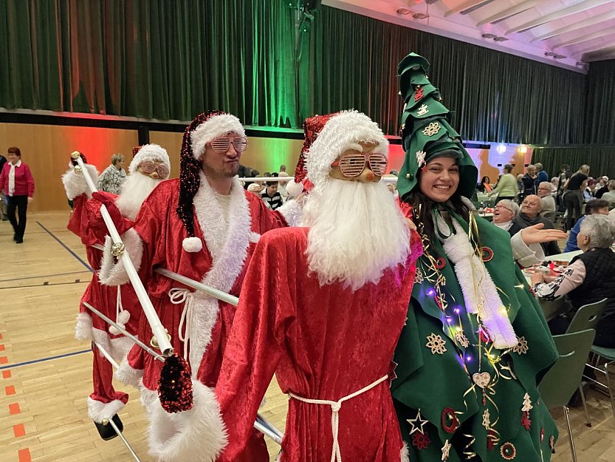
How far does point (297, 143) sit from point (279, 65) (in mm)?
2258

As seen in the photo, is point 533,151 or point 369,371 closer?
point 369,371

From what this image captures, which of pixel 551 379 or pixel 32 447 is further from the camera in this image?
pixel 32 447

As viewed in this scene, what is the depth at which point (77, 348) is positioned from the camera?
12.1ft

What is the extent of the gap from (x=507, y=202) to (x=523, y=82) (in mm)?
16311

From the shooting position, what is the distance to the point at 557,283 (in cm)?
292

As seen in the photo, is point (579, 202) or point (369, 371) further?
point (579, 202)

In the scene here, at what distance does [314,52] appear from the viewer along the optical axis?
12.7 meters

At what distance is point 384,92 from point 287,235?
14355mm

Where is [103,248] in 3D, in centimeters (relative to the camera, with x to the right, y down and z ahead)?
(-86, 7, 186)

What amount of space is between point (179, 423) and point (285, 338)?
32cm

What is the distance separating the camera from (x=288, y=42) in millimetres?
12101

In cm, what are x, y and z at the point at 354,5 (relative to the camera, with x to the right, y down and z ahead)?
(139, -663, 1300)

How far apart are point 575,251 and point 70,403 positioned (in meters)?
4.67

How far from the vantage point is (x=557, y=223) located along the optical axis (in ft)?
34.0

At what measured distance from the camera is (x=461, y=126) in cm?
1661

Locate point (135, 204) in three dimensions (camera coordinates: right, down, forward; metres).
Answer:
(-0.97, -0.15, 2.50)

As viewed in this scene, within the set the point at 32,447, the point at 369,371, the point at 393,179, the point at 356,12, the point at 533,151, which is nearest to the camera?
the point at 369,371

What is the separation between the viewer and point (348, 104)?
537 inches

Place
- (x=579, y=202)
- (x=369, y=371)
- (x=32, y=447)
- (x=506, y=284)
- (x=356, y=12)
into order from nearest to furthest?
(x=369, y=371) → (x=506, y=284) → (x=32, y=447) → (x=579, y=202) → (x=356, y=12)

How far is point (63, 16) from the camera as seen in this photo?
929cm

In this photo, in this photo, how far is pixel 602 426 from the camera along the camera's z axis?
2759 millimetres

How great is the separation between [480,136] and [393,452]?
59.0 ft
